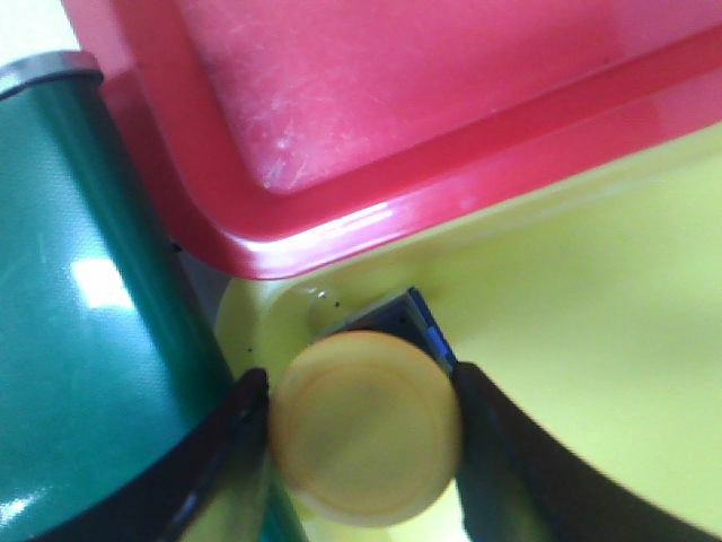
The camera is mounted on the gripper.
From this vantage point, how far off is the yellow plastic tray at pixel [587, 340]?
189 millimeters

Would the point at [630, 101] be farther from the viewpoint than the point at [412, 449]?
yes

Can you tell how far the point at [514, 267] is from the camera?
188 millimeters

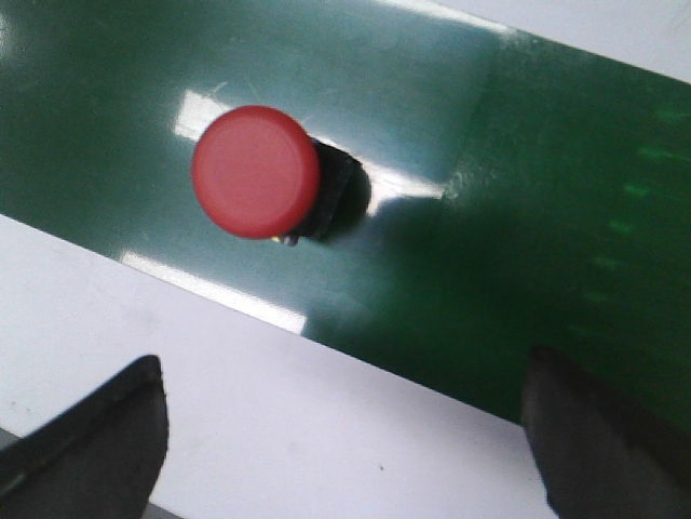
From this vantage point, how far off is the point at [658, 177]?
204 millimeters

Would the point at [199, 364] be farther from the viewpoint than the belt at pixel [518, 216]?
yes

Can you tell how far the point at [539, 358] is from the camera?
108 millimeters

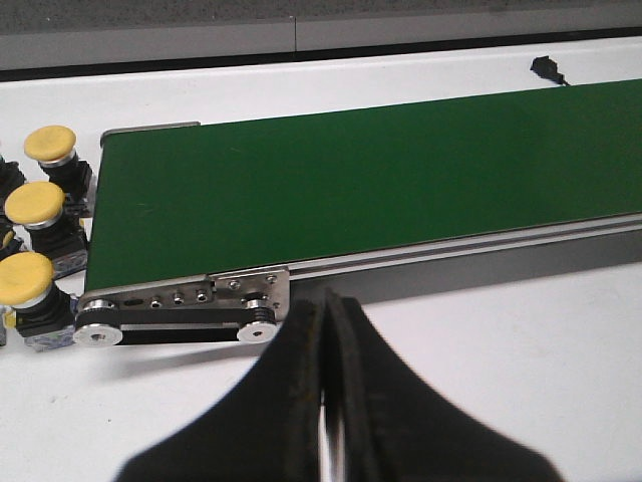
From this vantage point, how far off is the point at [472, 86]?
569 millimeters

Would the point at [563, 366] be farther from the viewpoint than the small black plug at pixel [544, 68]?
no

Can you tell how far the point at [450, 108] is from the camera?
432 millimeters

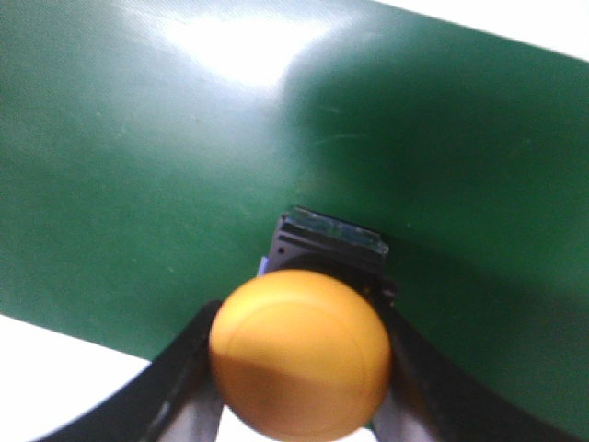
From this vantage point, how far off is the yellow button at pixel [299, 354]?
85 millimeters

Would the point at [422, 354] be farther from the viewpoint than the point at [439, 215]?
no

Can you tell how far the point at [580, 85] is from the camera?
146 millimeters

